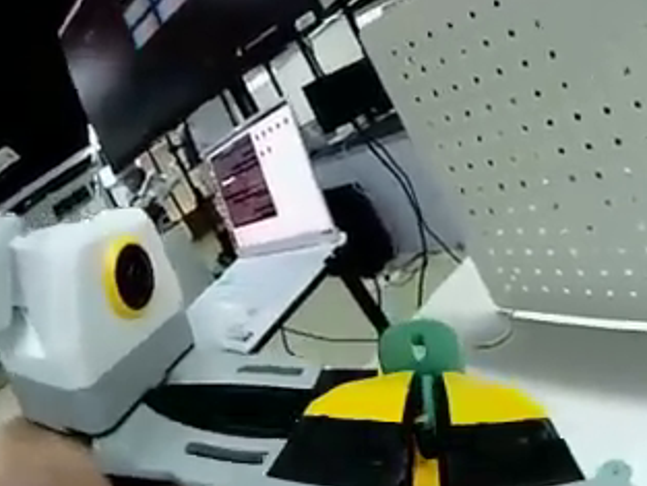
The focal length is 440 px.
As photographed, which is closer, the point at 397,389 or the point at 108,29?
the point at 397,389

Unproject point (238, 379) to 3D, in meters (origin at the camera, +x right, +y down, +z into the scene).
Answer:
(-0.034, 0.053, 0.161)

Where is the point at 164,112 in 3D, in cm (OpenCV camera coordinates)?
(-28.6, -21.1, 70.5)

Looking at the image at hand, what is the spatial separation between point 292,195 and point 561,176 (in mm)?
492

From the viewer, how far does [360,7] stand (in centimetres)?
399.2

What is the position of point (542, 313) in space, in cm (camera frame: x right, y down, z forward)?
(24.2, 8.7, 44.7)

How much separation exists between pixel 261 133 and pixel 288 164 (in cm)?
8.2

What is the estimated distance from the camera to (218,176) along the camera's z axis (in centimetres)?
91.2

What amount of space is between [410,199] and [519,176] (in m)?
1.989

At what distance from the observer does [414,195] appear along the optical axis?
239.8cm

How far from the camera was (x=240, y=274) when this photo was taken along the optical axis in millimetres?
858

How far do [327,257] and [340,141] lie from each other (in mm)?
2336

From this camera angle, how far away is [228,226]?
955 millimetres

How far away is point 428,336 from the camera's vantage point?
129mm

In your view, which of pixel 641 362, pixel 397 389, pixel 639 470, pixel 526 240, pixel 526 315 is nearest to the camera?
pixel 397 389

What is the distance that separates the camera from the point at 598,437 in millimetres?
288

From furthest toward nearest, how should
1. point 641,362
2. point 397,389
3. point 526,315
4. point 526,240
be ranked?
point 526,315 > point 526,240 > point 641,362 > point 397,389

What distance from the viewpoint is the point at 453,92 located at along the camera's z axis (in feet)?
1.173

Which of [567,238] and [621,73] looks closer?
[621,73]

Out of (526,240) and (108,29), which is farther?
(108,29)

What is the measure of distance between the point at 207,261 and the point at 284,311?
3818 mm

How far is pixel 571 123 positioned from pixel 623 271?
151 millimetres

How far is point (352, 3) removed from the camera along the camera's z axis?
4.028m
